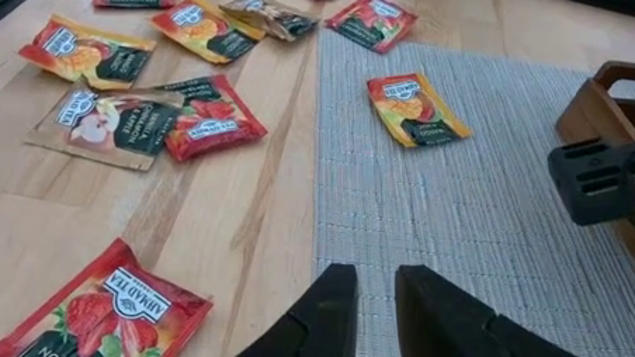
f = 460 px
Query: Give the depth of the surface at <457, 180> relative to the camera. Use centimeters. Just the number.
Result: 31.6
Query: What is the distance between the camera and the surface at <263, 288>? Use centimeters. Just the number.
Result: 23.8
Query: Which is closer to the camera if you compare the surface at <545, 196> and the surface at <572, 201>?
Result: surface at <572, 201>
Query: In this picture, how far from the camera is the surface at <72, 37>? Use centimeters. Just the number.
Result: 34.2
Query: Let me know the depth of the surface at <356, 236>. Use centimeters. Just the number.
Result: 27.0
